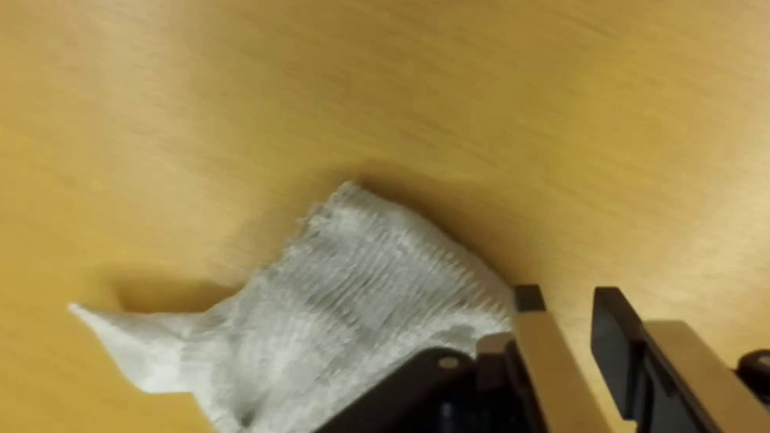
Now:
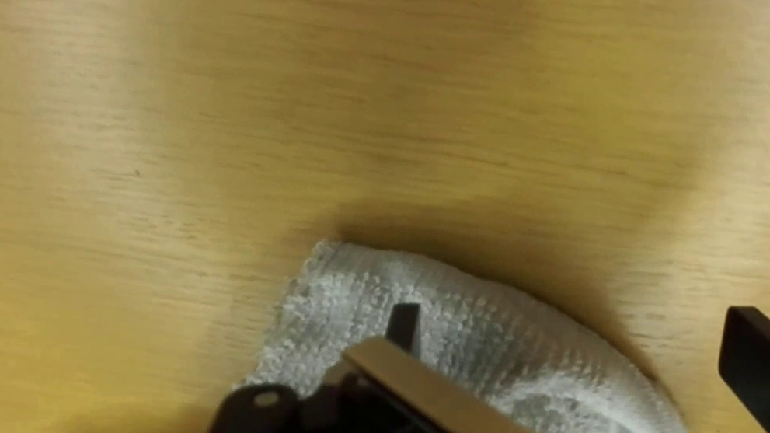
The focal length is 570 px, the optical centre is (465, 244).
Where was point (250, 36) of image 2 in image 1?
[336, 21]
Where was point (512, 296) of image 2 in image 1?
[474, 259]
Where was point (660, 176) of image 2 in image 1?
[599, 202]
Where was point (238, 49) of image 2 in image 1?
[324, 27]
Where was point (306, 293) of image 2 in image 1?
[329, 216]
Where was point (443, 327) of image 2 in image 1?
[418, 265]
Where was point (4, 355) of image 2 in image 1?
[70, 202]
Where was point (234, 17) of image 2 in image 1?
[328, 3]
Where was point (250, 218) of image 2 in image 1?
[297, 150]
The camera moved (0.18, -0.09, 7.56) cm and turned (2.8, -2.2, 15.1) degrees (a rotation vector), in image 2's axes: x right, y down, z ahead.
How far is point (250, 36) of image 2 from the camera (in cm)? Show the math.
Same point in image 1: (336, 21)
Lens distortion: small
With the camera's turn undone = (336, 21) rotated by (-2.8, 2.2, -15.1) degrees = (312, 91)
Shift in x = 312 - 250 = 62 px
Pixels from centre = 312 - 465 = -153 px
Depth = (focal length * move right - pixels from centre * move ahead) / shift = (570 * 0.18 - (-153) * 7.56) / 62 = (102.6 - (-1156.68)) / 62 = 1259.28 / 62 = 20.3 cm
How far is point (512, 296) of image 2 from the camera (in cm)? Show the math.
Same point in image 1: (474, 259)
Lens distortion: small
With the camera's turn undone = (474, 259) rotated by (-2.8, 2.2, -15.1) degrees = (503, 281)
Shift in y = 281 - 296 = -15 px
Pixels from centre = 281 - 244 = 37 px
Depth = (focal length * move down - pixels from centre * move ahead) / shift = (570 * (-0.09) - 37 * 7.56) / (-15) = (-51.3 - 279.72) / (-15) = -331.02 / (-15) = 22.1 cm
